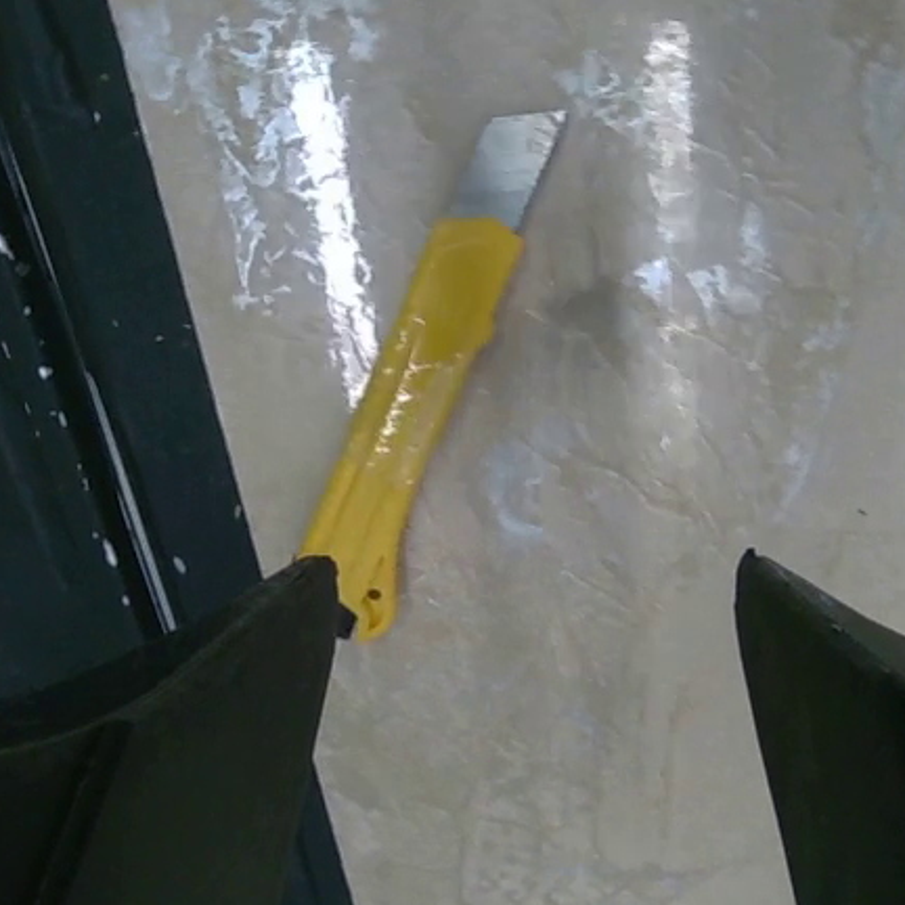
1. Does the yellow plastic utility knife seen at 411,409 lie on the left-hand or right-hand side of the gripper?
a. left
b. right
a
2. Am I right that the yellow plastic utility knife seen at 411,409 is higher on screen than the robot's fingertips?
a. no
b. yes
b
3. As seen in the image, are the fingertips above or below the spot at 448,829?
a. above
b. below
a
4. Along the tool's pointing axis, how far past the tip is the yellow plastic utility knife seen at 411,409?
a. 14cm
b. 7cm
b
